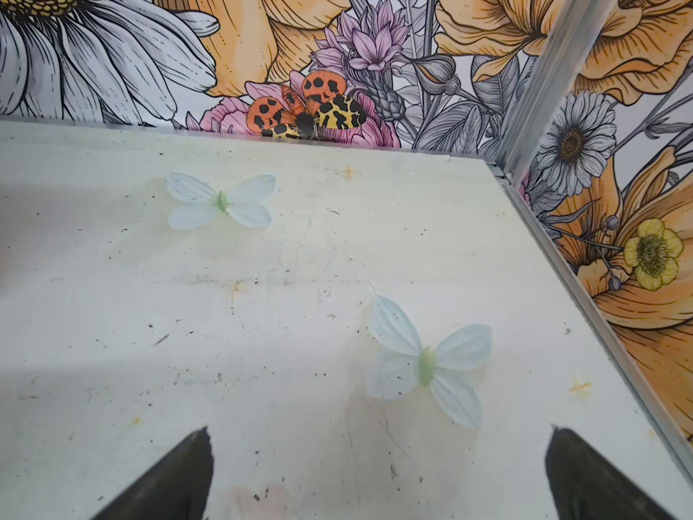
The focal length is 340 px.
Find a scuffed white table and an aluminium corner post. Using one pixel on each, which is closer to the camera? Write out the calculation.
Scuffed white table: pixel (113, 301), depth ~ 24.6 cm
Aluminium corner post: pixel (551, 52), depth ~ 43.3 cm
Depths: 24.6 < 43.3
Closer: scuffed white table
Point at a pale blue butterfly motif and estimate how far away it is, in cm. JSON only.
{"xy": [424, 362], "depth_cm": 26.0}
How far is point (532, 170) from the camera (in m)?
0.51
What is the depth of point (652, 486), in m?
0.23
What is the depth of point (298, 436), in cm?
21.0
